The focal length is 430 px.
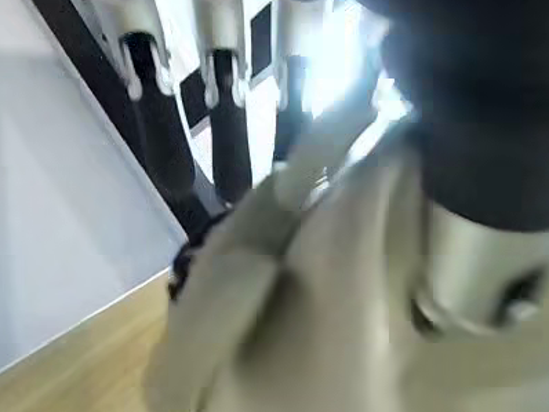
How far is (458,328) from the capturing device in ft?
0.304

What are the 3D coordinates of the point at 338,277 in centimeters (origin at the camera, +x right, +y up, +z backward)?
(1.3, -1.5, -8.5)

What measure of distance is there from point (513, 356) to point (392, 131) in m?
0.058

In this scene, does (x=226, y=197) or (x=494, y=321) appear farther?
(x=226, y=197)

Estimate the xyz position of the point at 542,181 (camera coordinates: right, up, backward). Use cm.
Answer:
(4.0, 0.4, -6.7)

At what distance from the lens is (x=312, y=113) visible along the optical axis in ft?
0.496

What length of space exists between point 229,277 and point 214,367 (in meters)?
0.021

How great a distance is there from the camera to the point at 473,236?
0.078 m

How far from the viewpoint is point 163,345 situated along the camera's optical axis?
97 millimetres

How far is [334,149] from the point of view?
0.319 ft

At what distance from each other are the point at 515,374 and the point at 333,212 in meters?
0.056

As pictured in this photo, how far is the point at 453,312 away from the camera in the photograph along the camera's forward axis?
88 mm

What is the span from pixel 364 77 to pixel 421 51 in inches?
1.23

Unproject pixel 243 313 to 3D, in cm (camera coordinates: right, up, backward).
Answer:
(-0.7, -2.4, -9.2)

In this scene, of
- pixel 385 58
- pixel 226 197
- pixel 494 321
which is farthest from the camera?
pixel 226 197

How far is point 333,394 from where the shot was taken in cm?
8.1

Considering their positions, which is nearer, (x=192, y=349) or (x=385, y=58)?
(x=385, y=58)

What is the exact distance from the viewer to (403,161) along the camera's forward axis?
83mm

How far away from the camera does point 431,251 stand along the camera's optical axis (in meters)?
0.085

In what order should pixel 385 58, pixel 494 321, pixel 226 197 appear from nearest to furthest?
pixel 385 58
pixel 494 321
pixel 226 197

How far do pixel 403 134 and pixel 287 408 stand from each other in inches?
2.36
